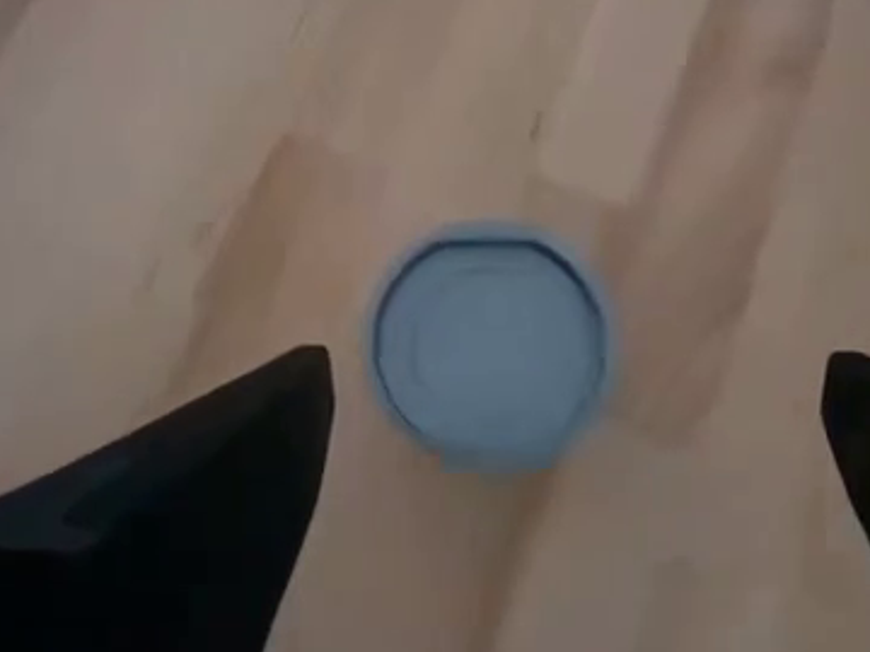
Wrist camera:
Q: I'd like to know the width of the silvery-blue recessed lid.
A: roughly 2.6 in
